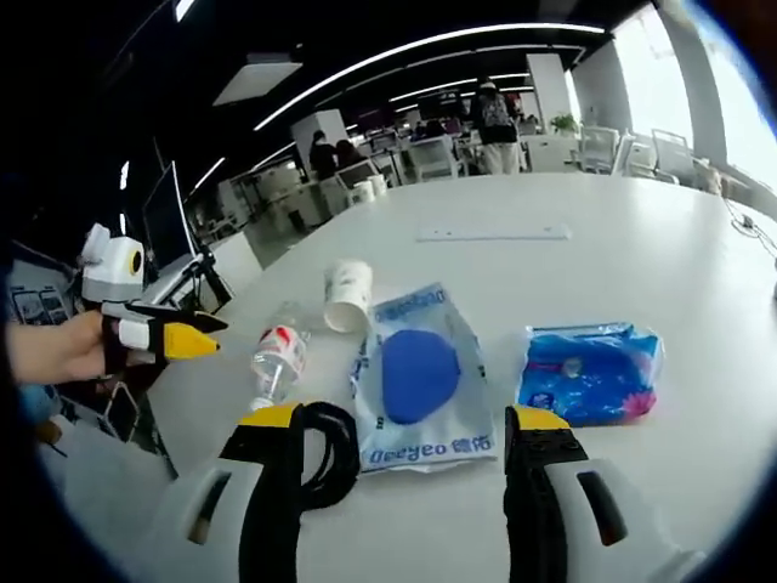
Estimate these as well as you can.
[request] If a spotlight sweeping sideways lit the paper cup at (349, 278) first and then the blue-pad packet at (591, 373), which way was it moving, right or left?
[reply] Right.
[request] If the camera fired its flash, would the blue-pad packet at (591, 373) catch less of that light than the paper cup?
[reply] No.
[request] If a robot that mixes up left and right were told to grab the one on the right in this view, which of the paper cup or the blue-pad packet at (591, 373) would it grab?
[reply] The paper cup.
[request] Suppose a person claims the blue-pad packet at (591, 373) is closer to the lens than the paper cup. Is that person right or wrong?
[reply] Right.
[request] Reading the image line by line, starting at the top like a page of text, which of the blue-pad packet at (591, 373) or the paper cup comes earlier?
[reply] The paper cup.
